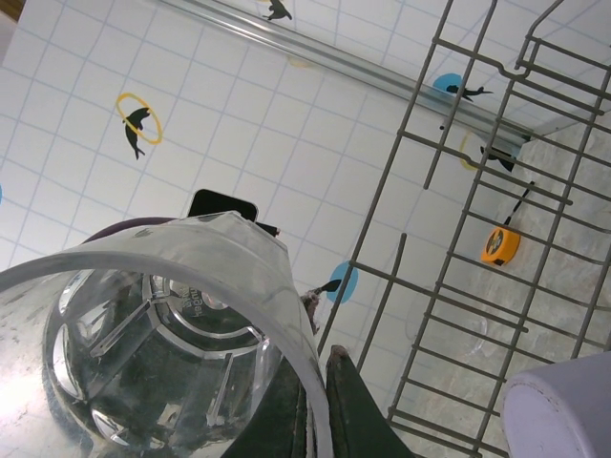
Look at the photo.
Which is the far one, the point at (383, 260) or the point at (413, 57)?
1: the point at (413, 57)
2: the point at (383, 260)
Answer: 2: the point at (383, 260)
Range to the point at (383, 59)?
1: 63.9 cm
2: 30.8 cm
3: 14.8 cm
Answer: 1: 63.9 cm
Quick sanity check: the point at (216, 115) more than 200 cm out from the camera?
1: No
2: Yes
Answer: 1: No
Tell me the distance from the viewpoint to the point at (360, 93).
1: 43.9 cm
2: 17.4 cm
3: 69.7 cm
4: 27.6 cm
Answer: 3: 69.7 cm
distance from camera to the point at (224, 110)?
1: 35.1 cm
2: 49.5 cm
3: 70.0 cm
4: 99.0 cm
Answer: 3: 70.0 cm
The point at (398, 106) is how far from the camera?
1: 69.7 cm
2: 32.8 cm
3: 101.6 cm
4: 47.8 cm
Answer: 1: 69.7 cm
